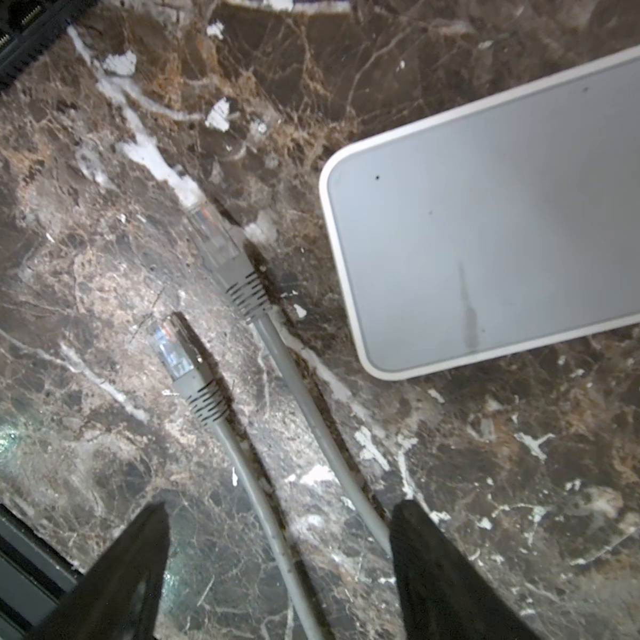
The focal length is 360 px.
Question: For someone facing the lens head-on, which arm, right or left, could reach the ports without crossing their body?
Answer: right

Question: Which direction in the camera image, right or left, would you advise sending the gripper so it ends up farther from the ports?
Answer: right

